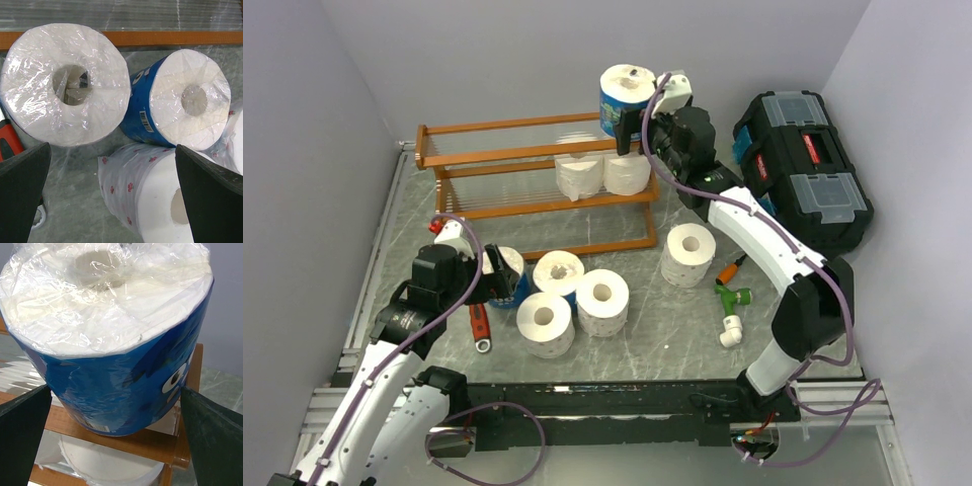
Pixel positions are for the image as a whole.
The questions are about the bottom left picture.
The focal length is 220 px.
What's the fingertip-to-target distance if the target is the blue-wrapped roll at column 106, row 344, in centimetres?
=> 7.4 cm
